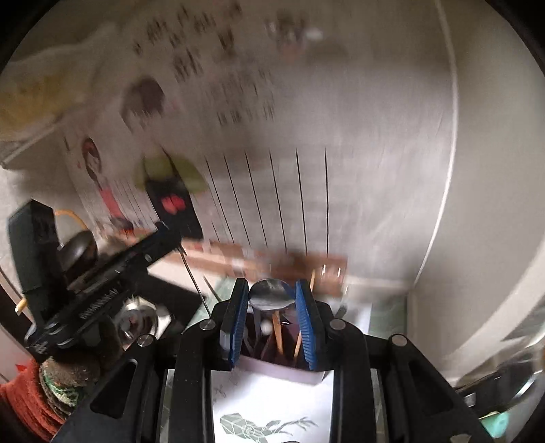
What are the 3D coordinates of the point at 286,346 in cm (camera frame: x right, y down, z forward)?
(2.4, 18.8, 30.7)

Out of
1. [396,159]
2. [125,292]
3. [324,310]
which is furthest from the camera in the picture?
[396,159]

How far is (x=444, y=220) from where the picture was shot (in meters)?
0.232

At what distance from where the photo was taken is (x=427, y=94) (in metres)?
0.159

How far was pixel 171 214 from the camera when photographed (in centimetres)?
48.5

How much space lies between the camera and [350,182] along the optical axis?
278 mm

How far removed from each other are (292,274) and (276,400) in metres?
0.262

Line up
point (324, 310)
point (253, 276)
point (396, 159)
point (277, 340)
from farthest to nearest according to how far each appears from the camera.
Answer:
point (253, 276) > point (277, 340) > point (396, 159) > point (324, 310)

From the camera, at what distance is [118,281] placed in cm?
11.2

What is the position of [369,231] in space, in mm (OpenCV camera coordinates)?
(157, 0, 316)

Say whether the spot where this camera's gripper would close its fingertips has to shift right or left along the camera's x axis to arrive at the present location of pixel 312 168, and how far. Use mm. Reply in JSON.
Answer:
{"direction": "right", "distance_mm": 57}

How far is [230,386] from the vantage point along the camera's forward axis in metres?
0.308

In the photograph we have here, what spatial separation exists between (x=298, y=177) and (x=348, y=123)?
111 mm

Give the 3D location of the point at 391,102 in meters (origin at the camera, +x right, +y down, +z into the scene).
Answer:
(0.144, -0.156, 0.187)

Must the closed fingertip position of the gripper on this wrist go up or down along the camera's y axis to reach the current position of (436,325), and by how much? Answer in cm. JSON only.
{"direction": "down", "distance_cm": 9.2}

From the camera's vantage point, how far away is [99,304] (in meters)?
0.097

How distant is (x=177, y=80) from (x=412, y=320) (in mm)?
580

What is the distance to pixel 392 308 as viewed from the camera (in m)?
0.339

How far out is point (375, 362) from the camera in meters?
0.062

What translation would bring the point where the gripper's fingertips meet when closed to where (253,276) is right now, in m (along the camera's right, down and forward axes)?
(-0.044, 0.071, 0.358)

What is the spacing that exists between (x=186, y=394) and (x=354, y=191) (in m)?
0.300

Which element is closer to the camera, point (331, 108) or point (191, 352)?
point (191, 352)

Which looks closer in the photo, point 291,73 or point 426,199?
point 291,73

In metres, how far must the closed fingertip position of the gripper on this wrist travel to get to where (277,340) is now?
0.213

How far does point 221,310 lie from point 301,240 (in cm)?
30.1

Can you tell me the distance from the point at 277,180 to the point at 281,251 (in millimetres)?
156

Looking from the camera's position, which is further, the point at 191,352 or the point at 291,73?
the point at 291,73
